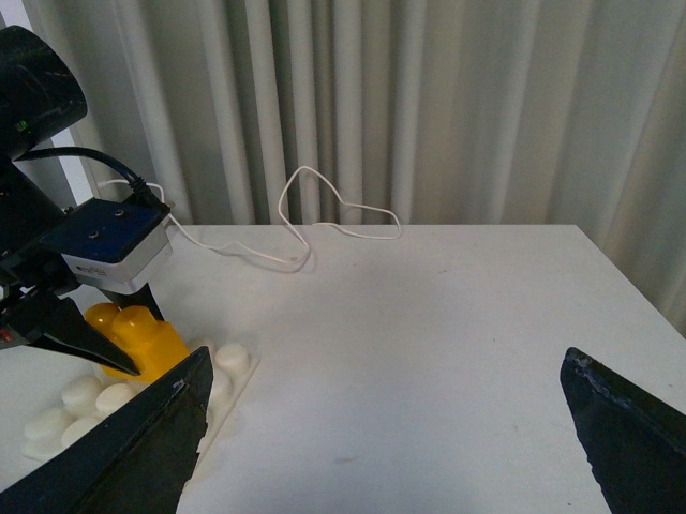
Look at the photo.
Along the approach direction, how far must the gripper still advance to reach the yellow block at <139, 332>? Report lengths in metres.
0.144
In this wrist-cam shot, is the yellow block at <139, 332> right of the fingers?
No.
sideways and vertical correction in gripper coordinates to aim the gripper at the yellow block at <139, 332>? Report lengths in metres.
left 0.143, down 0.112
